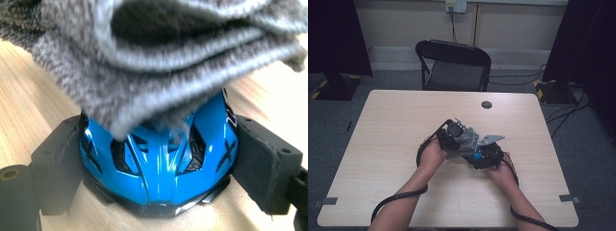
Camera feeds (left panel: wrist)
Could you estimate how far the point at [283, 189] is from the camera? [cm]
Depth: 6.7 cm.
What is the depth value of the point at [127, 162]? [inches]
The point at [127, 162] sits about 2.9 in away.
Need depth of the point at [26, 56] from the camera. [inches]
Its depth is about 5.4 in.
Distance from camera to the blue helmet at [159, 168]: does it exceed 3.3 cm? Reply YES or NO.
YES
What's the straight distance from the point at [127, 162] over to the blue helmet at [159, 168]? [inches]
The distance is about 0.5 in.
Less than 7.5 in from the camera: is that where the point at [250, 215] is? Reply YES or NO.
YES
